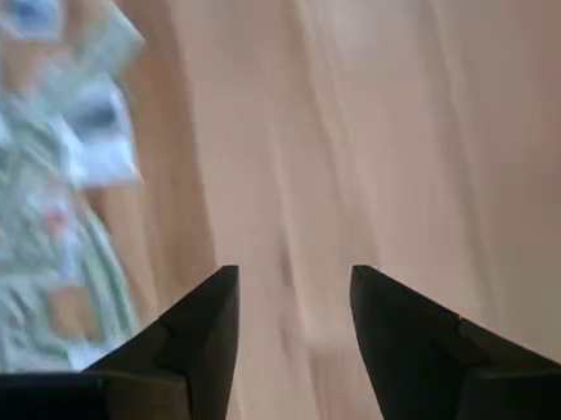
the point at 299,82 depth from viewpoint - 21.9 centimetres
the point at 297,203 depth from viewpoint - 21.8 centimetres
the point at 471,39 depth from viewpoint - 19.3 centimetres
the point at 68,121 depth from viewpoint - 26.6 centimetres
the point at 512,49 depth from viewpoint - 18.8 centimetres
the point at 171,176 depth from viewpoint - 24.3 centimetres
